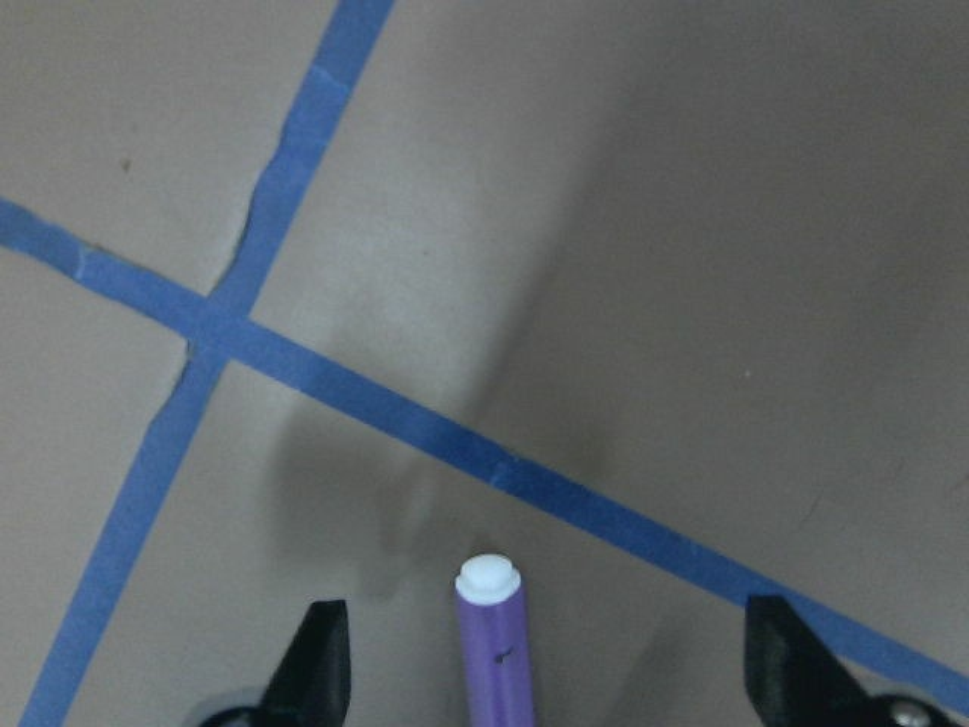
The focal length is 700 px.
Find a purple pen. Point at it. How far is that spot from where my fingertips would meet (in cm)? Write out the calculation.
Where the fingertips would meet: at (543, 618), depth ≈ 16.0 cm
Purple pen: at (489, 586), depth ≈ 15.9 cm
Forward = object depth - fingertip depth = 15.9 - 16.0 = -0.1 cm
Right of the fingertips ≈ -1.2 cm
Down from the fingertips ≈ -0.8 cm
Straight-line distance = √(forward² + right² + down²) = √((-0.1)² + (-1.2)² + (-0.8)²) = 1.4 cm
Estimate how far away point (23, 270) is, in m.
0.151
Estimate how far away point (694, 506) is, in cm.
16.6
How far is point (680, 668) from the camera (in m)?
0.176
